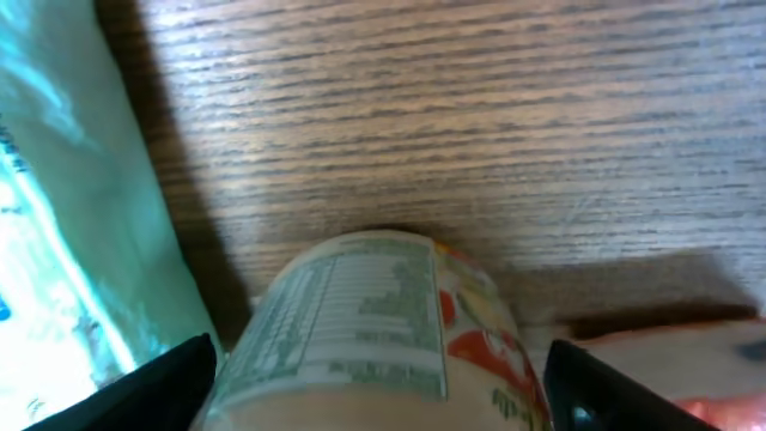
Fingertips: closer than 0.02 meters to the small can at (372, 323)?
No
